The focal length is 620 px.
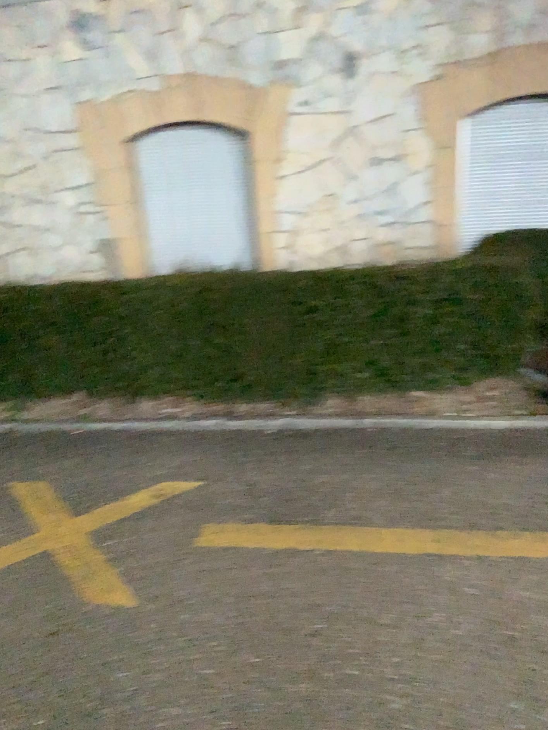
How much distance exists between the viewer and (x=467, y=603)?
6.62 feet

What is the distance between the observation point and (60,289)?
11.3ft

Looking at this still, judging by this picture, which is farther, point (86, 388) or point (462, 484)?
point (86, 388)

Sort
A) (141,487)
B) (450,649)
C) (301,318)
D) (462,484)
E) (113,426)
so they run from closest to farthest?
(450,649), (462,484), (141,487), (301,318), (113,426)

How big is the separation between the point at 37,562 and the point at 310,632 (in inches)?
45.9

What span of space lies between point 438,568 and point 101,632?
117 centimetres

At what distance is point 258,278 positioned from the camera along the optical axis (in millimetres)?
3254

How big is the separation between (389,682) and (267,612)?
1.53 feet

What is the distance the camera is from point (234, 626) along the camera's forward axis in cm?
202

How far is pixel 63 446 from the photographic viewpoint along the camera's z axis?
337cm

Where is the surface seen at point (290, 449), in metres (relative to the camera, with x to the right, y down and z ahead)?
(0.08, 0.42, 3.10)

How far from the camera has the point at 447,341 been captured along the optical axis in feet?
10.3

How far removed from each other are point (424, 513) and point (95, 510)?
1418 millimetres

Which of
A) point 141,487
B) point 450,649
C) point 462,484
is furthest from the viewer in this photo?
point 141,487

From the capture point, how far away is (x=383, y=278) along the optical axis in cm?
313

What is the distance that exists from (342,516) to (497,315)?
1.30 meters

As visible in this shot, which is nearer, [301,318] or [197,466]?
[197,466]

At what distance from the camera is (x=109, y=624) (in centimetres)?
209

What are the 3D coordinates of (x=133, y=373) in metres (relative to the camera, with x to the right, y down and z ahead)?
(-0.80, 0.05, 3.50)

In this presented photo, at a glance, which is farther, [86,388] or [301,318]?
[86,388]

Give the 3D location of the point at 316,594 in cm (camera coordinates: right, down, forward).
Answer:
(15, 79, 212)

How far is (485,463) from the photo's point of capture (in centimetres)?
281

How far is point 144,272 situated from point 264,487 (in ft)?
5.33
